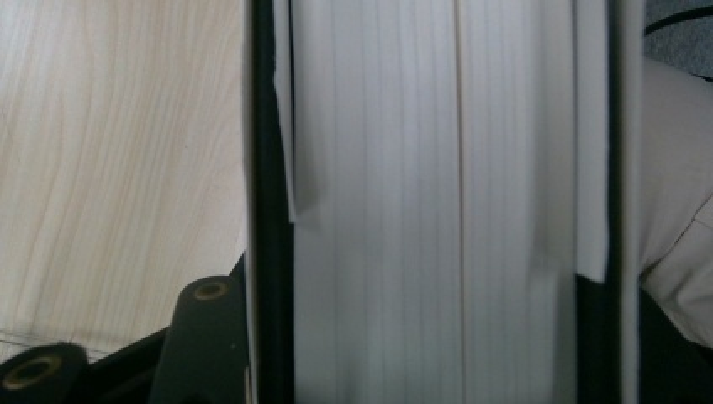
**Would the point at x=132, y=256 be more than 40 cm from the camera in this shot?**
no

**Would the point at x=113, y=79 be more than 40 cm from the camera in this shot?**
no

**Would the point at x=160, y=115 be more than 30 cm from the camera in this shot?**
no

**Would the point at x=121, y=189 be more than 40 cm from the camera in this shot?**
no

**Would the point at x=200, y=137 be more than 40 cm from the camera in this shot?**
no

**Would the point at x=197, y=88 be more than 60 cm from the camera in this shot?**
no

